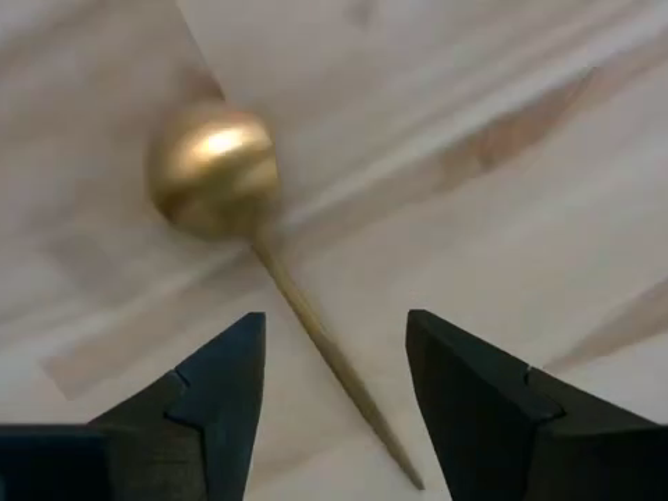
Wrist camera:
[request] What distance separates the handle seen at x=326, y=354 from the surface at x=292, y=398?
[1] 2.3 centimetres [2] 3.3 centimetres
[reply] [1]
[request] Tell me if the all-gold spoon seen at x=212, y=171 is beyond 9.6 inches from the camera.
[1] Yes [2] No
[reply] [2]
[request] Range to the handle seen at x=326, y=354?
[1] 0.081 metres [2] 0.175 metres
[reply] [2]
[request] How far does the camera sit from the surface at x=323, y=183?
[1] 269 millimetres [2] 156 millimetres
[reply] [2]
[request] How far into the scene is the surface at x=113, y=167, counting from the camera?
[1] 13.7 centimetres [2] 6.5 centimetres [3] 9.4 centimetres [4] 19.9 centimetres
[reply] [1]
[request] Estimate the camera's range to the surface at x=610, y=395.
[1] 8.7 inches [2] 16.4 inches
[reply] [1]
